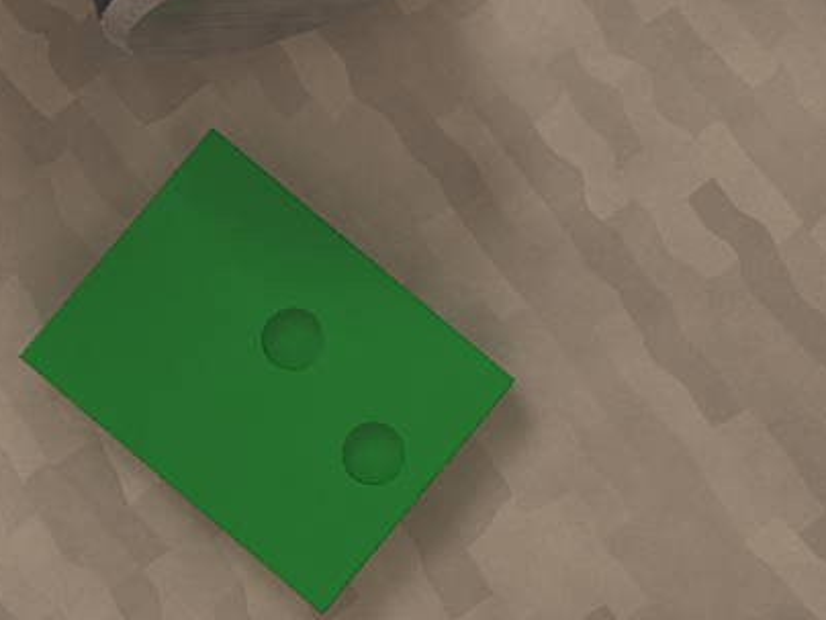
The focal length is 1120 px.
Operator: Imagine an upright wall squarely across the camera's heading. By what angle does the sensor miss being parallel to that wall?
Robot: 87 deg
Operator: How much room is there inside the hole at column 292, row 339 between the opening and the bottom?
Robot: 3 millimeters
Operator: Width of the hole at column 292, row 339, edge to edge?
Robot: 15 millimeters
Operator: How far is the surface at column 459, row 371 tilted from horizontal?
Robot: 0 deg
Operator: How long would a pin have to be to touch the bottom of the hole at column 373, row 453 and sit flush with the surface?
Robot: 4 millimeters
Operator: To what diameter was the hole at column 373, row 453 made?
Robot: 15 millimeters
